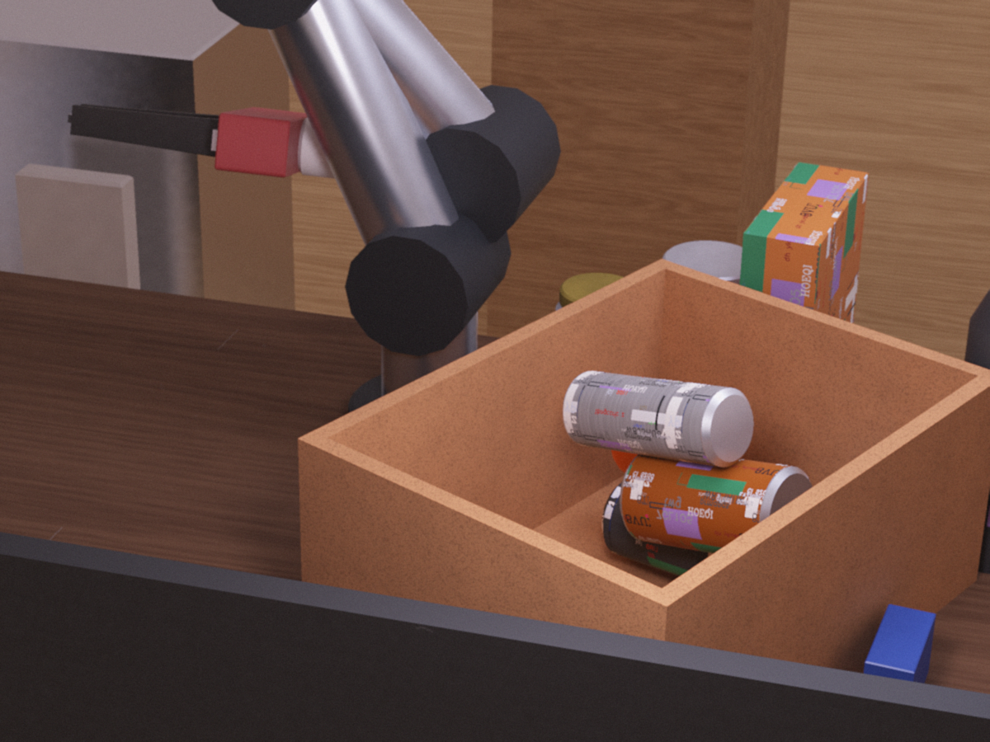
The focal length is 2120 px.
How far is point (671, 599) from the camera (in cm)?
122.4
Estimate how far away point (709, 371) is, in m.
1.652
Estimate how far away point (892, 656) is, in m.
1.390
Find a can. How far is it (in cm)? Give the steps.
Pixel: (658, 418)
Edge pixels: (652, 456), (663, 379)
Size in the image = √((663 − 652)² + (456 − 379)²) = 78 px
True size ≈ 5.2 cm
Depth = focal length × true size ÷ size in the image = 2120 × 5.2 ÷ 78 = 141.3 cm
